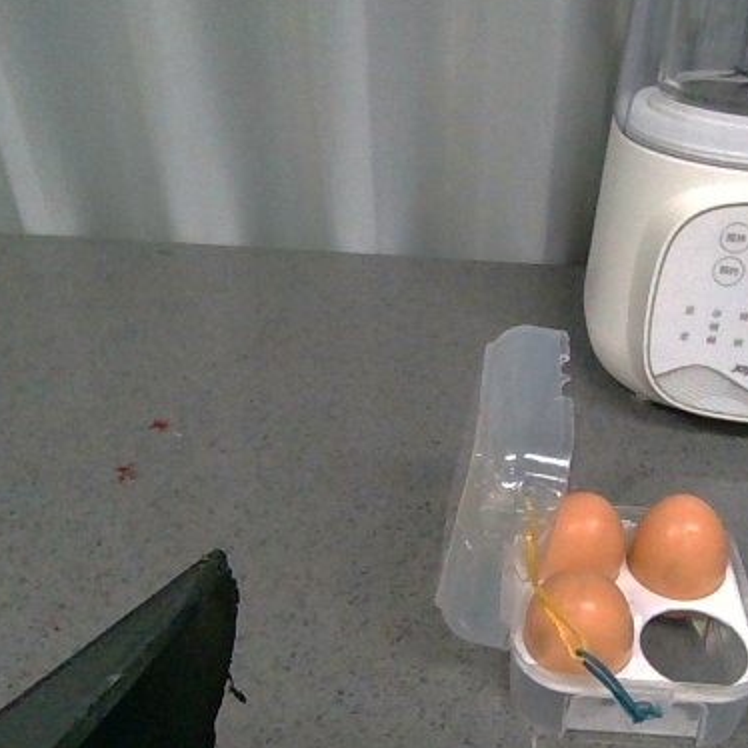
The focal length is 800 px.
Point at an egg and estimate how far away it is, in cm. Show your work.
Pixel: (679, 557)
Edges: (678, 495), (678, 599)
Apparent span = 599 - 495 = 104 px
True span ≈ 4.5 cm
Distance = focal length × true span / apparent span = 800 × 4.5 / 104 = 34.6 cm
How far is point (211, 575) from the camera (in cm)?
9.2
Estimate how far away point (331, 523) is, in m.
0.406
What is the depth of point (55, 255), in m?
0.710
